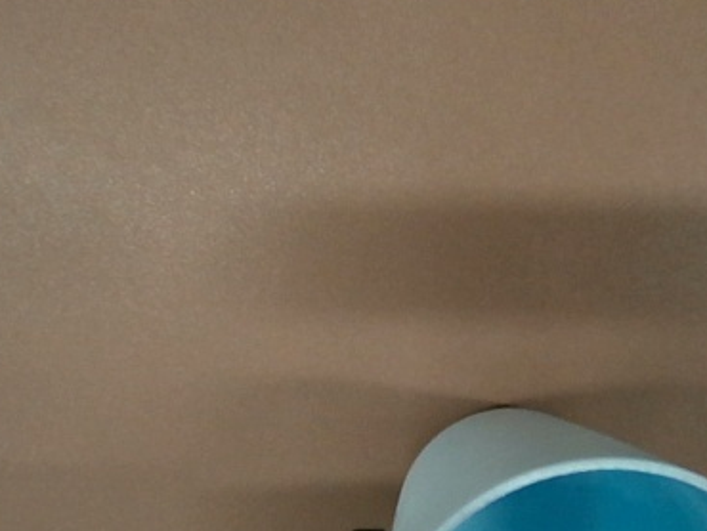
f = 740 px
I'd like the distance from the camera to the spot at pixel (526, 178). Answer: 19 centimeters
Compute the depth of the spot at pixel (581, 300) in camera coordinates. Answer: 19 centimeters
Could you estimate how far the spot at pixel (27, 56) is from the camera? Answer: 20 centimeters
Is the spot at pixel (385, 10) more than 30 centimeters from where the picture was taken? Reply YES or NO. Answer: NO
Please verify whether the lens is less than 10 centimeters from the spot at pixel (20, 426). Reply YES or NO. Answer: NO
